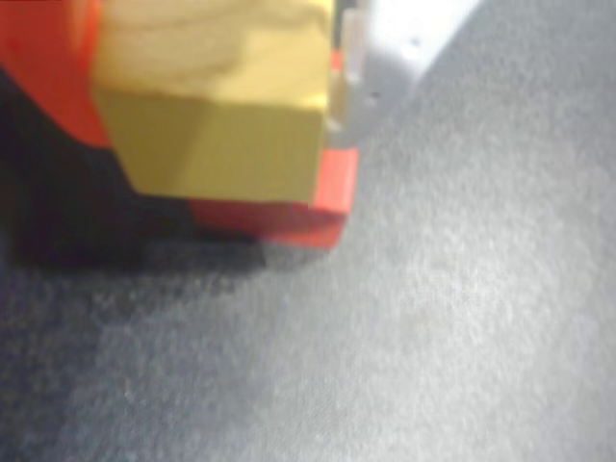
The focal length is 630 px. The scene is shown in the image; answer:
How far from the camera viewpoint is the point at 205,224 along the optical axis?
0.299 feet

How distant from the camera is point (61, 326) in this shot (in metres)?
0.09

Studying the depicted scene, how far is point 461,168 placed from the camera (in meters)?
0.10

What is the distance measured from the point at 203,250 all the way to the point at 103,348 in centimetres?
2.0

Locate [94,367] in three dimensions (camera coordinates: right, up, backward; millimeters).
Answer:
(-33, -20, -87)

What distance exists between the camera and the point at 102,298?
0.293 ft

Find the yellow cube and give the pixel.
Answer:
(222, 105)

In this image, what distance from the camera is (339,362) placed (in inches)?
3.53

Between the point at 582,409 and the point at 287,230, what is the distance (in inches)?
1.98

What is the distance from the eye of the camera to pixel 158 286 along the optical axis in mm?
90

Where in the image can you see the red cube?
(288, 217)

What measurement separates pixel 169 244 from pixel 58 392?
2.6cm

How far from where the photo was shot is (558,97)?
0.10 metres

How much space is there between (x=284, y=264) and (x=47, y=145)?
0.135ft

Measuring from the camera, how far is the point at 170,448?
85 mm

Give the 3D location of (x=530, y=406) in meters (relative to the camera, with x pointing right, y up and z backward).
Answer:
(0.029, -0.026, -0.090)
